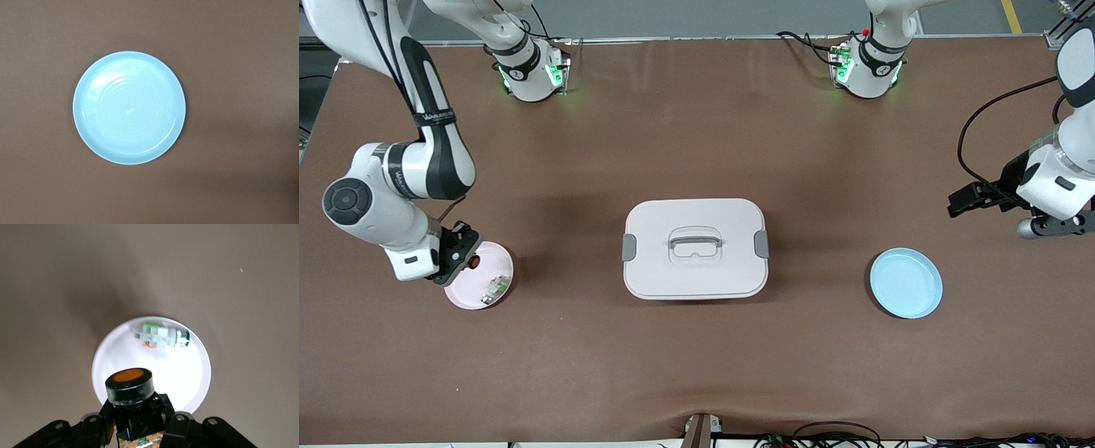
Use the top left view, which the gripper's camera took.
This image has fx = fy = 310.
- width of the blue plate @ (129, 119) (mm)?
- 187 mm
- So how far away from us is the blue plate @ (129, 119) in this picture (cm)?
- 52.2 cm
